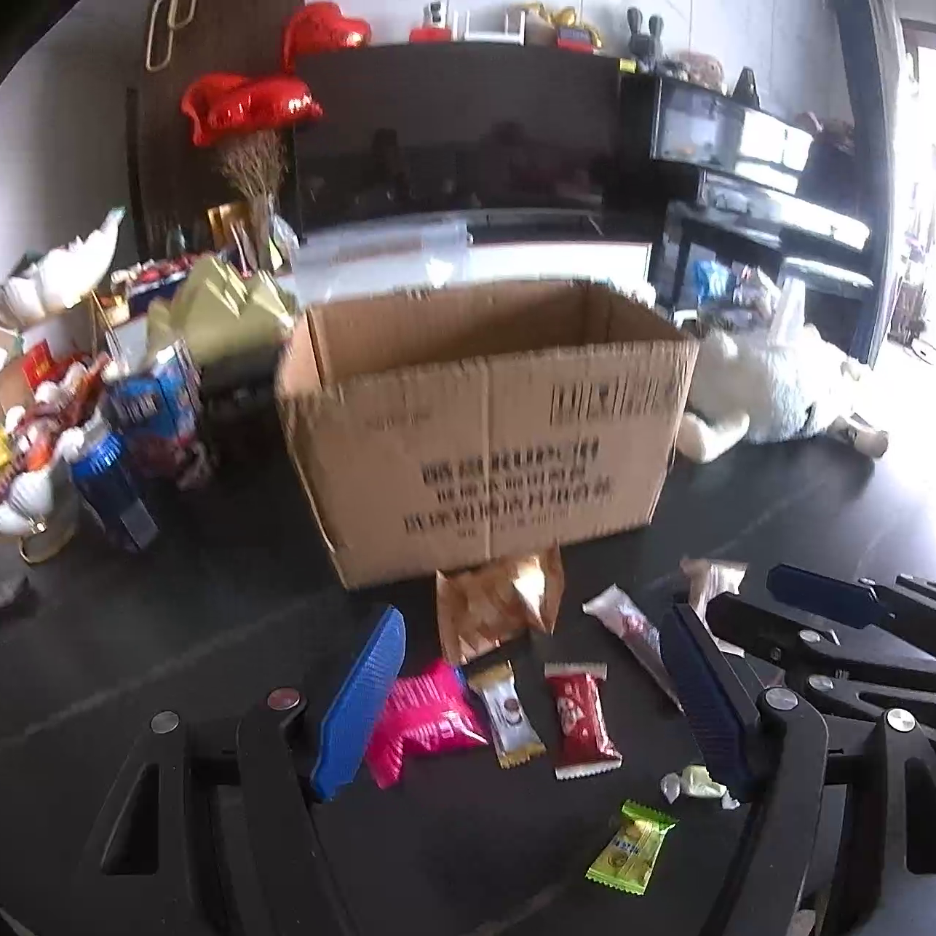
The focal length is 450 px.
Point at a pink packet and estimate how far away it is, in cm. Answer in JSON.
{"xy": [425, 718], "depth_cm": 20.0}
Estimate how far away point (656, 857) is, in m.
0.161
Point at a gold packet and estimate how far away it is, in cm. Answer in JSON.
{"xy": [498, 601], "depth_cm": 24.6}
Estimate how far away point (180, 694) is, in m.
0.206
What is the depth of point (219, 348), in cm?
37.4
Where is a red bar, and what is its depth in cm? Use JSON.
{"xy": [581, 718], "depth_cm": 21.3}
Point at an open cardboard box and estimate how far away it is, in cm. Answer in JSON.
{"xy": [487, 429], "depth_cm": 22.5}
